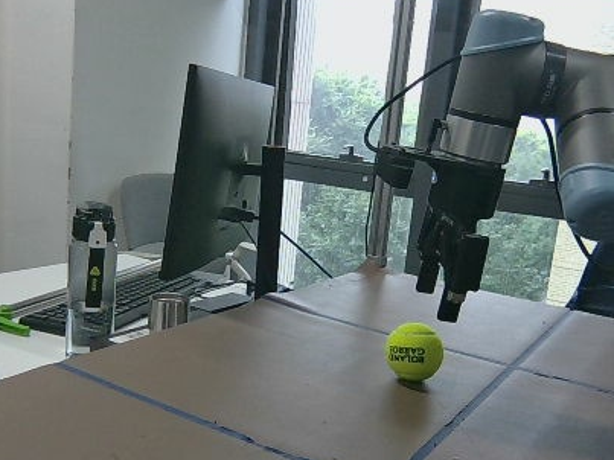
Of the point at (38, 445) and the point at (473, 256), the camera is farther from the point at (473, 256).
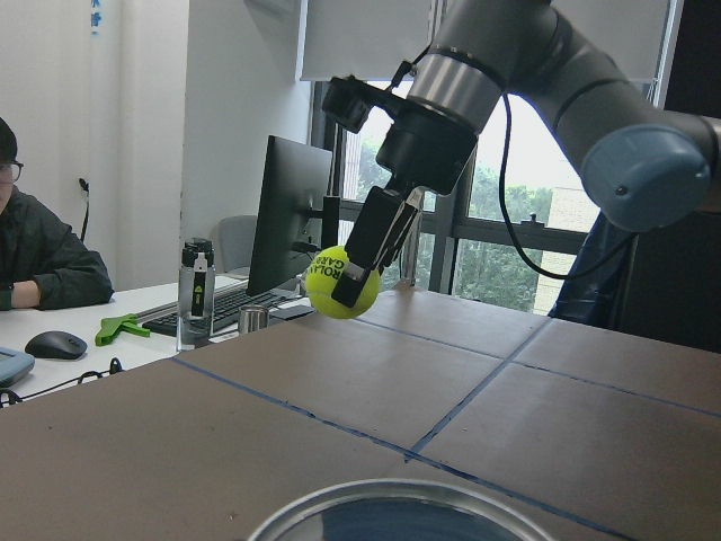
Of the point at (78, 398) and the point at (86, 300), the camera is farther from the point at (86, 300).
